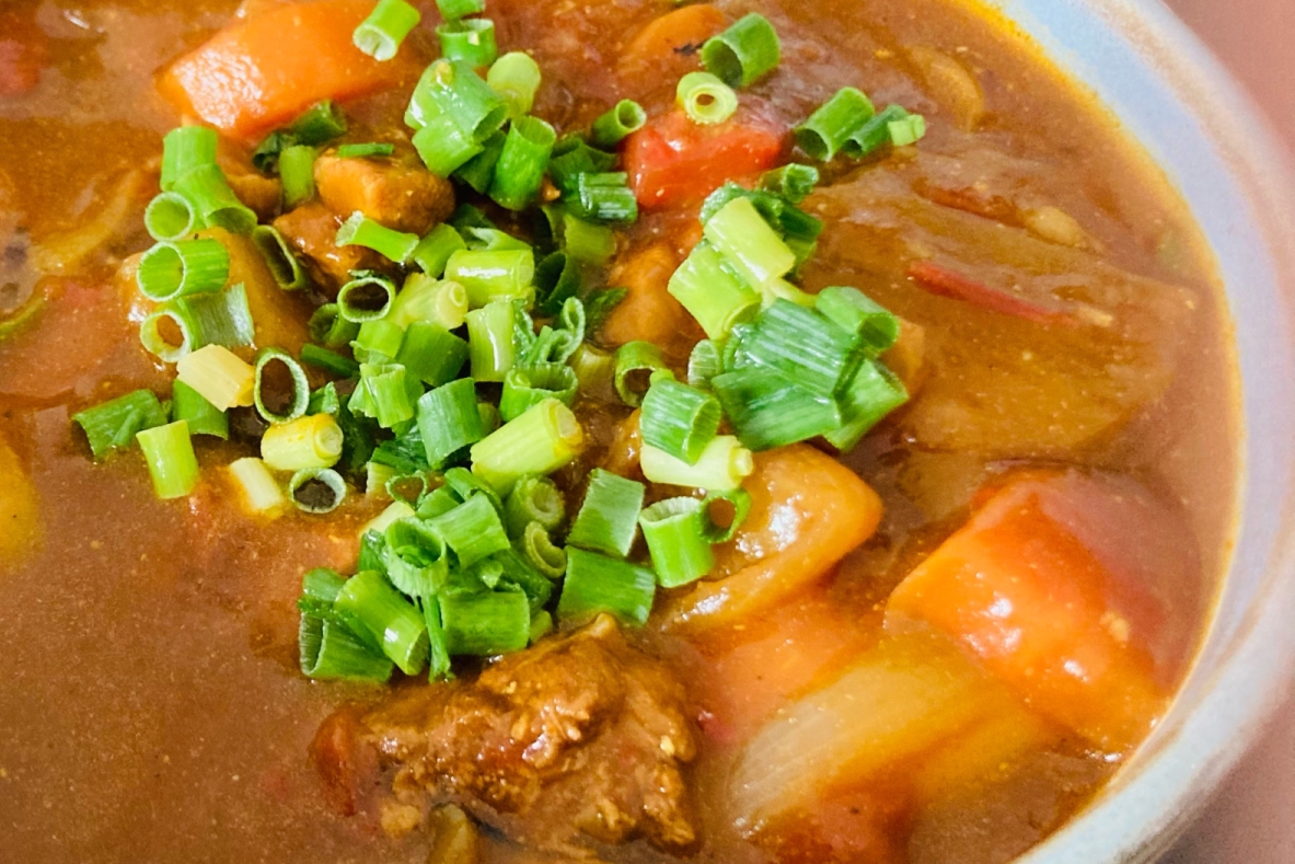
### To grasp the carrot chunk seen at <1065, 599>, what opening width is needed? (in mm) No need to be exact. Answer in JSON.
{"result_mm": 30}

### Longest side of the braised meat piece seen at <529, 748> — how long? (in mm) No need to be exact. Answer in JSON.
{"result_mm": 47}

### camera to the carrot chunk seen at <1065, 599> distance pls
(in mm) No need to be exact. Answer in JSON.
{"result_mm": 362}

